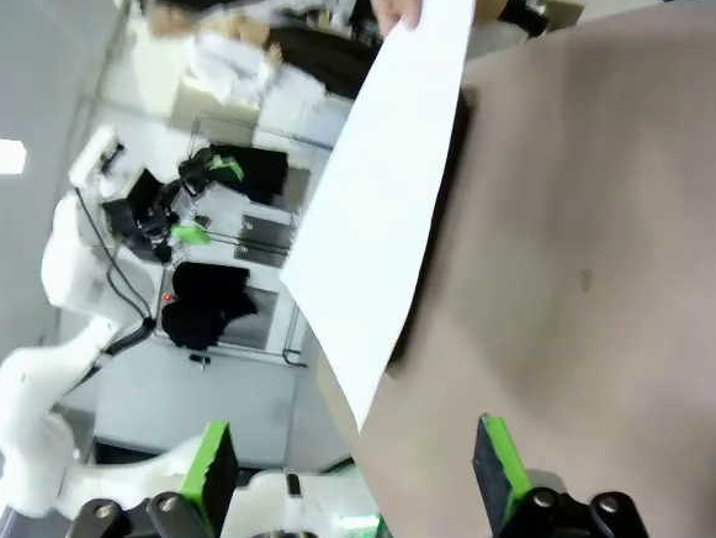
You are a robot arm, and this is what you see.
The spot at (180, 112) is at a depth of 331 cm.
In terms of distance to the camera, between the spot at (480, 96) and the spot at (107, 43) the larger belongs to the spot at (107, 43).
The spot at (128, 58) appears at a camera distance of 304 cm.
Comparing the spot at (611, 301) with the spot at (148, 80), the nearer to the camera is the spot at (611, 301).
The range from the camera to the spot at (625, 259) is 26 cm.
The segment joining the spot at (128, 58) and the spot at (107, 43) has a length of 24 cm.
